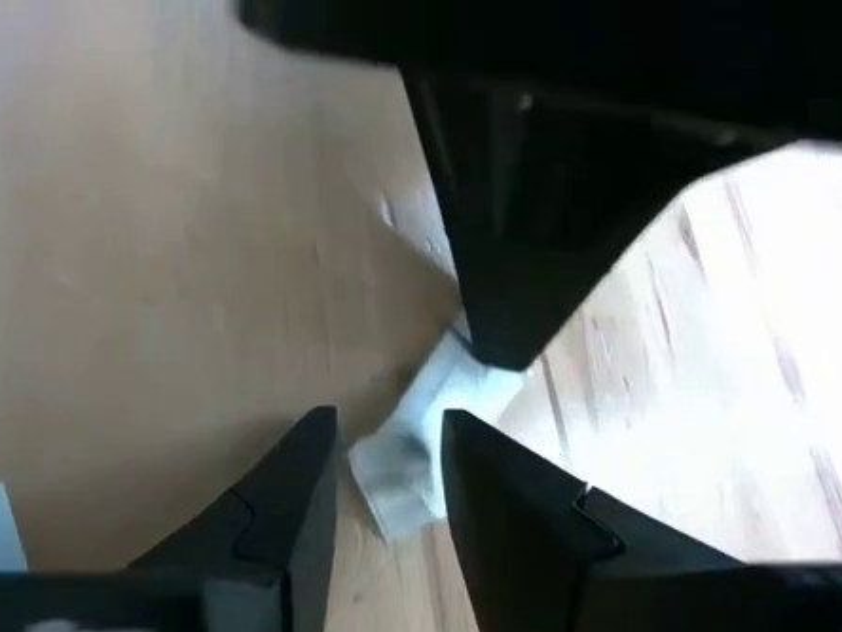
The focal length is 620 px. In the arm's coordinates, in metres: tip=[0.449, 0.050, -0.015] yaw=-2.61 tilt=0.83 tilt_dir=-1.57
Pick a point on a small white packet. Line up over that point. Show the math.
Small white packet: pixel (404, 456)
Going straight down, the gripper lands at: (404, 443)
Gap right in the image ≈ -0.002 m
Gap up in the image ≈ -0.002 m
Image right, in the arm's axes = (cos(yaw), sin(yaw)) = (cos(-2.61), sin(-2.61)) = (-0.862, -0.507)
Image up, in the arm's axes = (-sin(yaw), cos(yaw)) = (0.507, -0.862)
Move = gap right × image right + gap up × image up = -0.002 × (-0.862, -0.507) + (-0.002) × (0.507, -0.862) = (0.001, 0.003) m
Goal = tip + move = (0.449, 0.050) + (0.001, 0.003) = (0.450, 0.053) m
Distance to move = √(0.001² + 0.003²) = 0.003 m
Lined up already (within 0.02 m)? 0.003 < 0.02, so yes
